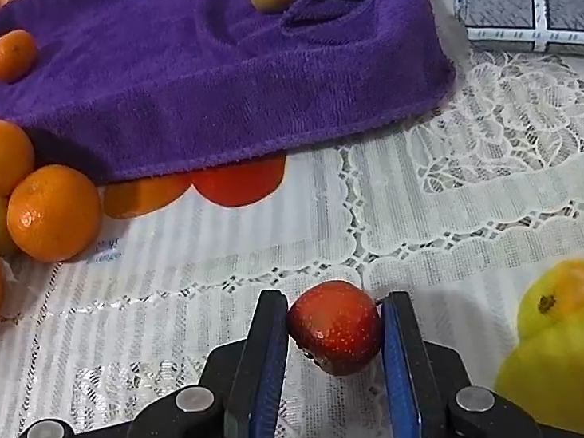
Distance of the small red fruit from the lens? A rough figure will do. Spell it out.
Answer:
Eleven centimetres.
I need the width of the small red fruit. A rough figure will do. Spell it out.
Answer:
Two centimetres.
